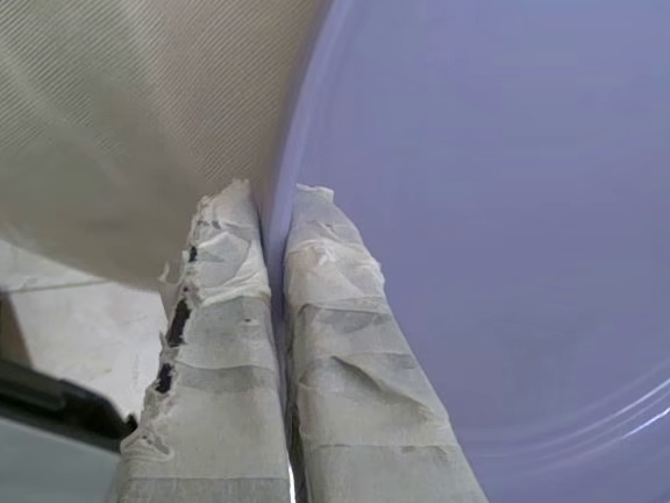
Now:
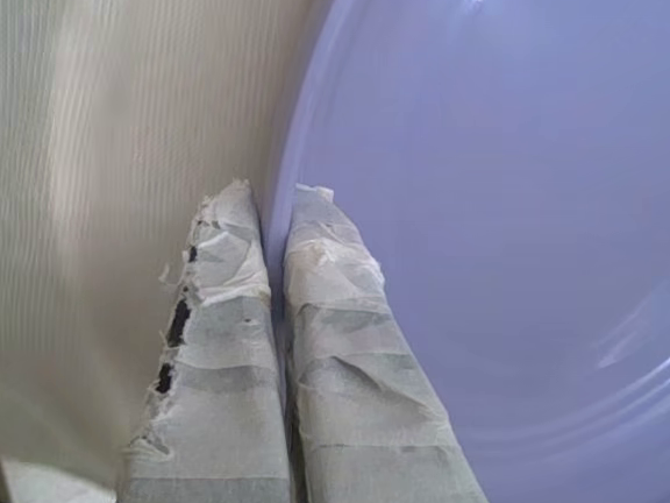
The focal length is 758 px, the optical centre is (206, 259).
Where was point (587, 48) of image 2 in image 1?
out of view
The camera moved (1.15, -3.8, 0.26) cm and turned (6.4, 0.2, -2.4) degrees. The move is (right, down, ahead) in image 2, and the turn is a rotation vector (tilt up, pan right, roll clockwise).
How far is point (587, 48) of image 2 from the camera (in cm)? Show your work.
Same point in image 1: out of view, so can't triangulate
Depth by eye ≈ 16.2 cm
